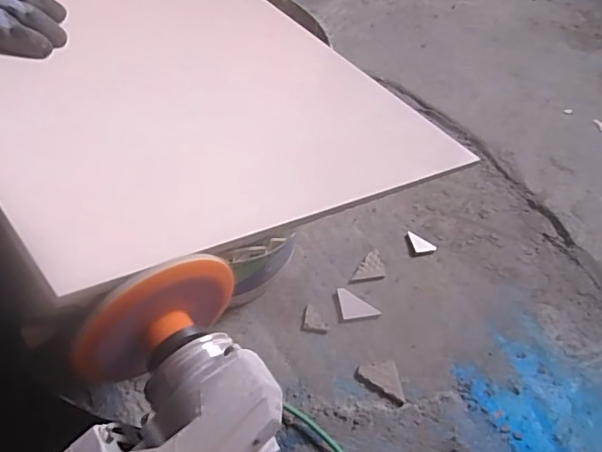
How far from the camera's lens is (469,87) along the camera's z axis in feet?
3.597

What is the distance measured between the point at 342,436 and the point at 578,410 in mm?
326

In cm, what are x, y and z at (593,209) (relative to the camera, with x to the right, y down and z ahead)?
(51.7, -3.0, 89.8)

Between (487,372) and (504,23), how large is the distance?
2.945 feet

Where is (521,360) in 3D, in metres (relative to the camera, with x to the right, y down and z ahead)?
(0.318, 0.193, 0.748)

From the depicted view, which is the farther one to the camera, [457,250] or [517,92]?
[517,92]

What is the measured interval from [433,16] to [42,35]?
1146 mm

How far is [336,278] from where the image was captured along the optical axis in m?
0.816

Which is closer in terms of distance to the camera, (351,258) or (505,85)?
(351,258)

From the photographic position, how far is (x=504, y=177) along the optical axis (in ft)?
3.111

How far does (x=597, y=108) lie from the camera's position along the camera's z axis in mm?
1055

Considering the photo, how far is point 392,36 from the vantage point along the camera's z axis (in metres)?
1.202

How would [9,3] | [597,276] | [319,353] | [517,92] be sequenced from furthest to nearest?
[517,92] → [597,276] → [319,353] → [9,3]

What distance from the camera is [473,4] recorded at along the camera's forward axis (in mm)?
1290

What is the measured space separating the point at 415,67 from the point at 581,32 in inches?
17.77

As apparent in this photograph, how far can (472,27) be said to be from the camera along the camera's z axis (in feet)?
4.004

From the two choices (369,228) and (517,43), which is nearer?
(369,228)

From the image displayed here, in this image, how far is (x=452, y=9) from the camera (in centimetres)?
127.0

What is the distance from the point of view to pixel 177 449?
0.616 ft

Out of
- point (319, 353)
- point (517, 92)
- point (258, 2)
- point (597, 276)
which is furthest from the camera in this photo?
point (517, 92)

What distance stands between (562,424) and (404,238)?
0.343 meters

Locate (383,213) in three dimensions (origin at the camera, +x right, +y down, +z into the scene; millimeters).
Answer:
(144, -22, 890)

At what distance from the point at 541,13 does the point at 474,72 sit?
0.327 m
